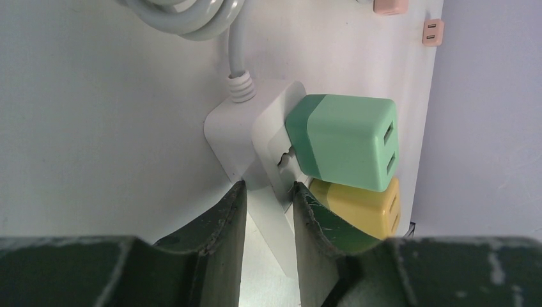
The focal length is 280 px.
How far to the left or right of where the gripper is pointing is the green adapter in millimetres? Use a full sentence.
=> The horizontal offset in the image from the tool tip to the green adapter is 30 mm right.
Give the distance from the end effector fingertips to the short white power strip. (in millimetres) Use a full sentence.
=> Right now, the short white power strip is 41 mm from the gripper tips.
